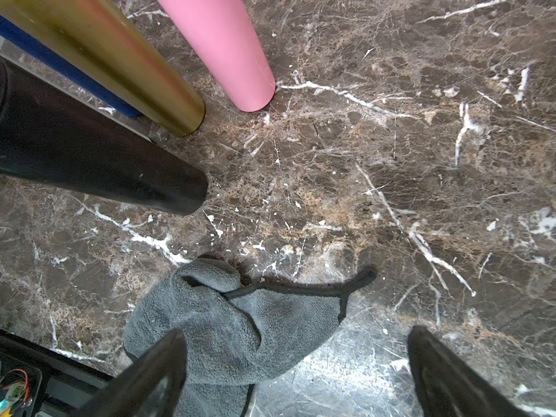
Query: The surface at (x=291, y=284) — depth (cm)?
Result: About 27.0 centimetres from the camera.
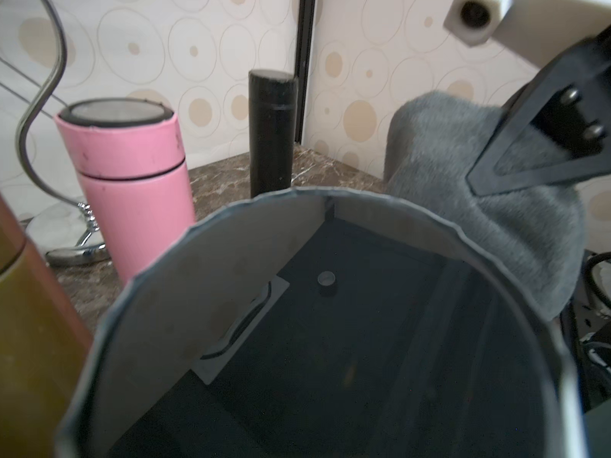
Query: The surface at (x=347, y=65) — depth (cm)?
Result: About 67.6 centimetres from the camera.
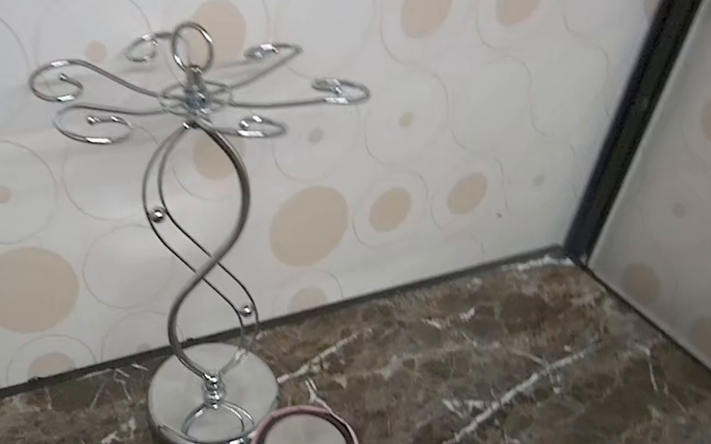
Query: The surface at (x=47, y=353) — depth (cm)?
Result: About 63.0 centimetres from the camera.
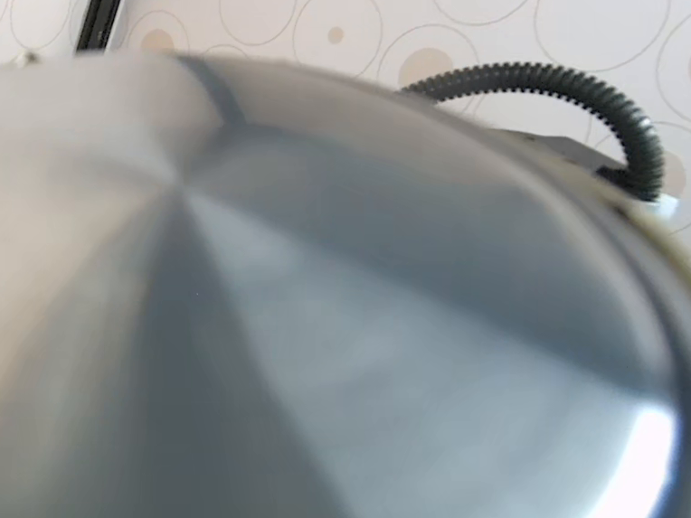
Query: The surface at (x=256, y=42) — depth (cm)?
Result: About 75.8 centimetres from the camera.
